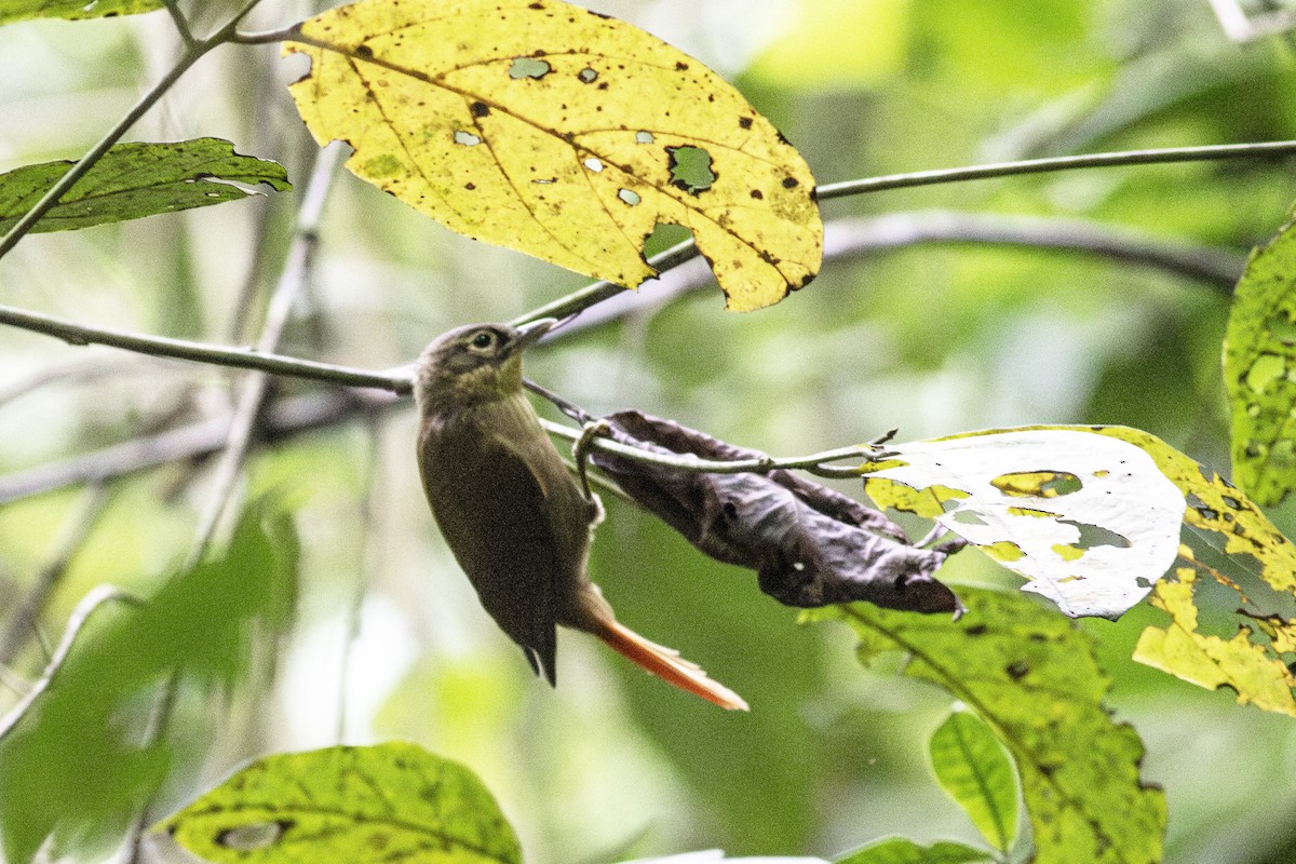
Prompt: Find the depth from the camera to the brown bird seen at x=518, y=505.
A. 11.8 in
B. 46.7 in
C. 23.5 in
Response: C. 23.5 in

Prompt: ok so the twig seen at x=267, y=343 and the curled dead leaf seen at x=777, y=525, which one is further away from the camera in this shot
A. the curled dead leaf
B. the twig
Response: B. the twig

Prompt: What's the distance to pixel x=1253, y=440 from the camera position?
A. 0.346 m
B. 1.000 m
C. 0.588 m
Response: C. 0.588 m

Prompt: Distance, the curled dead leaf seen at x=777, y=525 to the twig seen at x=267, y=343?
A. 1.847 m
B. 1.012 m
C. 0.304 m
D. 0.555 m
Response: C. 0.304 m

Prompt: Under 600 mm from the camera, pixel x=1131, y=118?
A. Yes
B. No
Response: B. No

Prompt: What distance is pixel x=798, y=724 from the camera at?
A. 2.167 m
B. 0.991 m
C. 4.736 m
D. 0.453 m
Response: B. 0.991 m

